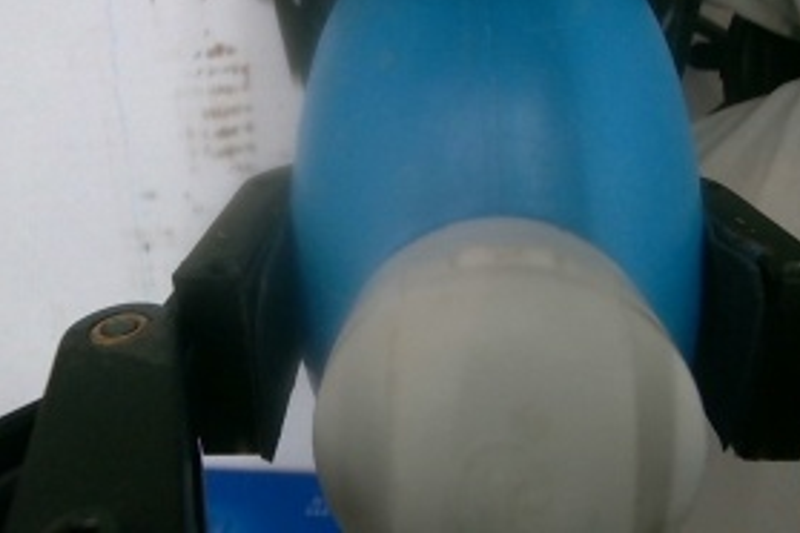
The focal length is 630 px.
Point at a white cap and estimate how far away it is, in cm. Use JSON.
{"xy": [508, 419], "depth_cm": 5.8}
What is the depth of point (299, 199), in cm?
9.0
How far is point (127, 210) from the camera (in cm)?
36.7
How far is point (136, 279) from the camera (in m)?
0.375
